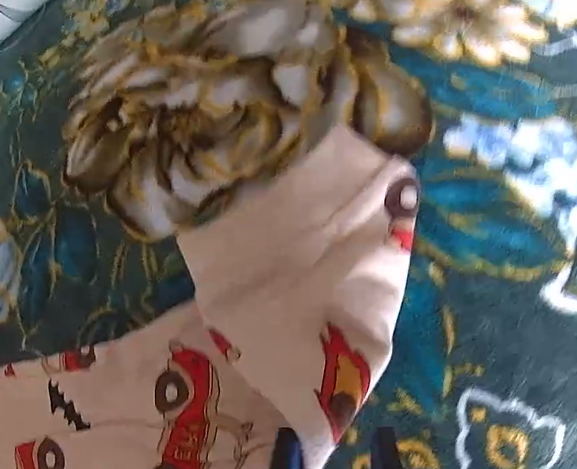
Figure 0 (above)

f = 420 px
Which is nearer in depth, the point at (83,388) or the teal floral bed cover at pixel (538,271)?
the teal floral bed cover at pixel (538,271)

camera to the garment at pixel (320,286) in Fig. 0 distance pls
178 millimetres

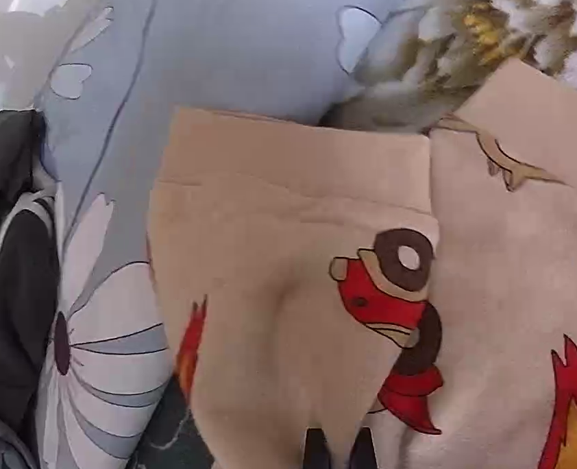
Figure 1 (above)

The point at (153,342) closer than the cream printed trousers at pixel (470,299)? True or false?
false

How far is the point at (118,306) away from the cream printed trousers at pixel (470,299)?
153 millimetres

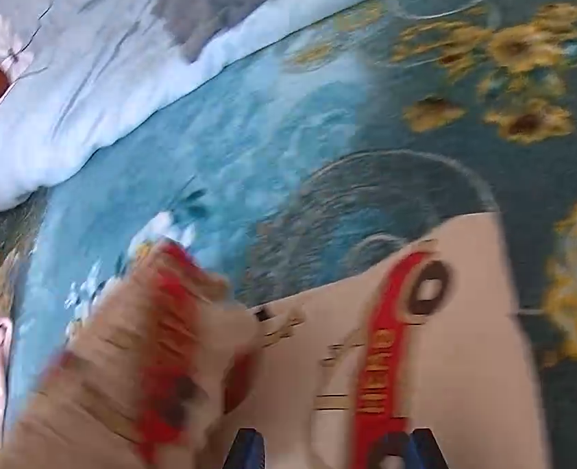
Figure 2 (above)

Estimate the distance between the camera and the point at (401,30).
265 millimetres

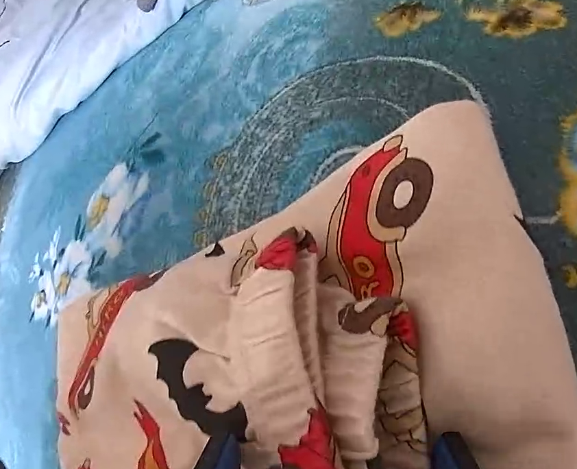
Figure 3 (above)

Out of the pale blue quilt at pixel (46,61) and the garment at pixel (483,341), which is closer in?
the garment

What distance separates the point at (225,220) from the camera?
212 millimetres

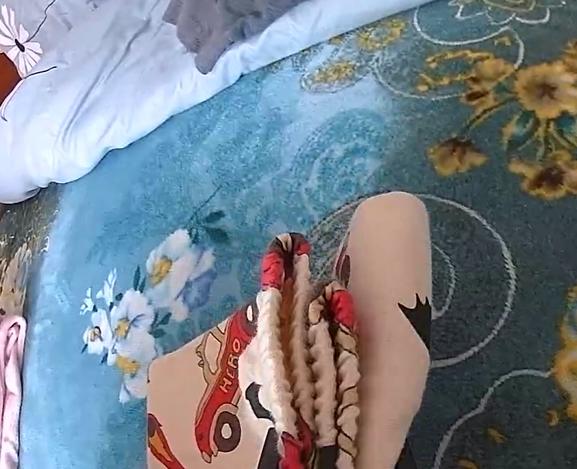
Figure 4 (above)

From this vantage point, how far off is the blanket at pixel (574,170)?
174 millimetres

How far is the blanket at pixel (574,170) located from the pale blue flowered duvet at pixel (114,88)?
494 millimetres

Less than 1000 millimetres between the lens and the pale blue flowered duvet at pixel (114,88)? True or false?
true

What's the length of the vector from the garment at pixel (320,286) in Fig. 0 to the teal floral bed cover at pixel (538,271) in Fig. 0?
101 millimetres

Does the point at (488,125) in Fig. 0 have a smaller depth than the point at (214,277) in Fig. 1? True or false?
false

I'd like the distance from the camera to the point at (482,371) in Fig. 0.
162 millimetres

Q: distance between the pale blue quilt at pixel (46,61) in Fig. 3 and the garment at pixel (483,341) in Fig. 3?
571 millimetres

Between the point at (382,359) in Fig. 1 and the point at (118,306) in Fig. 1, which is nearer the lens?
the point at (382,359) in Fig. 1

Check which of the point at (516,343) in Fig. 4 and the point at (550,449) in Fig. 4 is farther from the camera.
the point at (516,343) in Fig. 4

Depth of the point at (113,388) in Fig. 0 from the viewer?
204 millimetres

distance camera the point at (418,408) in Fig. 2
139 millimetres

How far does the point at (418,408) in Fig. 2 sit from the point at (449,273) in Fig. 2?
54 millimetres

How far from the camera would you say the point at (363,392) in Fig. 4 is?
103 millimetres

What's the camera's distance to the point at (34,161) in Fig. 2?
567 millimetres

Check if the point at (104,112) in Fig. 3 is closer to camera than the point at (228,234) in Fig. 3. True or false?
false

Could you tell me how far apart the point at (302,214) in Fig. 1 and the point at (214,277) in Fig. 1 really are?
39 millimetres

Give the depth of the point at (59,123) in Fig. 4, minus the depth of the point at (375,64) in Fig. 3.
337 millimetres

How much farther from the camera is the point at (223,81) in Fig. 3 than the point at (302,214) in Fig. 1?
108 millimetres

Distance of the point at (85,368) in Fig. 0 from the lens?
214 millimetres

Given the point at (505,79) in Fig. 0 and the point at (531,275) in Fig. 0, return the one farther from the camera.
the point at (505,79) in Fig. 0

